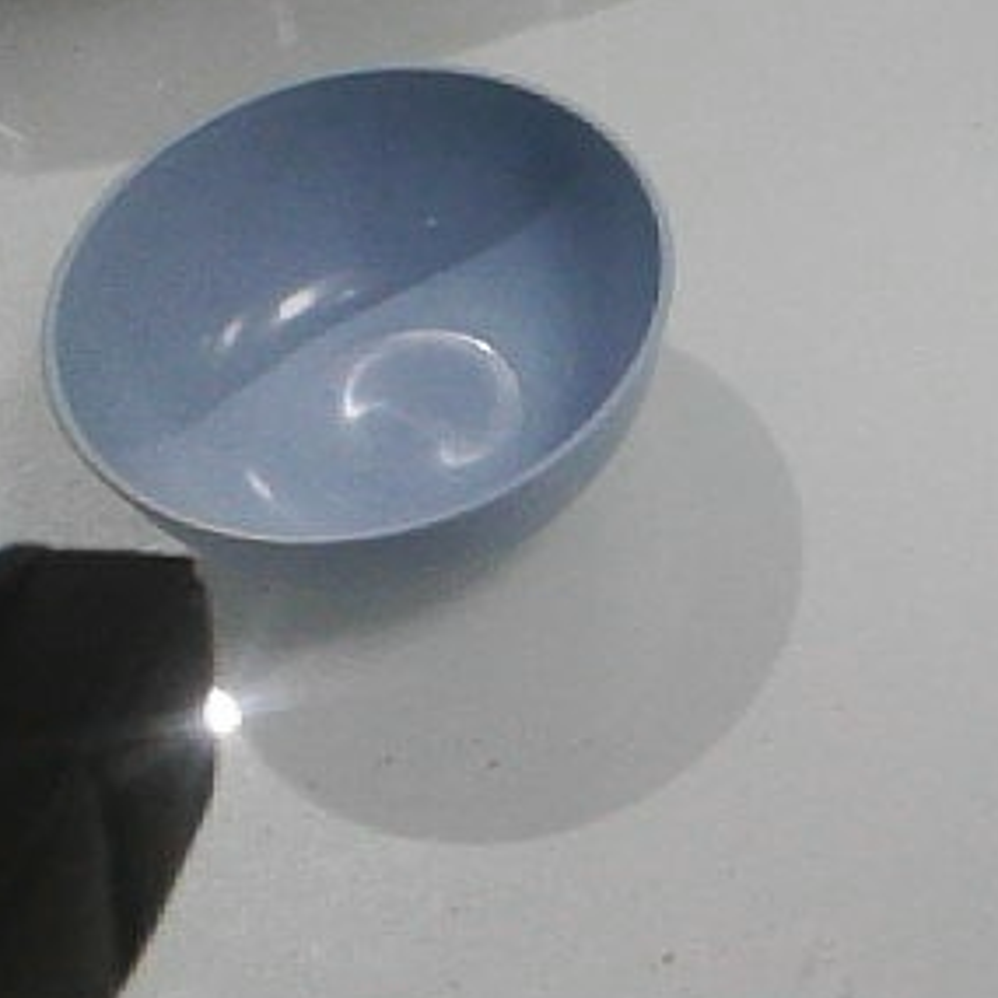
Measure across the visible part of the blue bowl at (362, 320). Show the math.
True size ≈ 13.3 cm
Edges: (50, 308), (663, 308)
Size in pixels = 663 − 50 = 613 px
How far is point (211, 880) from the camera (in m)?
0.348
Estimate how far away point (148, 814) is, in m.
0.096
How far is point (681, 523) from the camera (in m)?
0.396
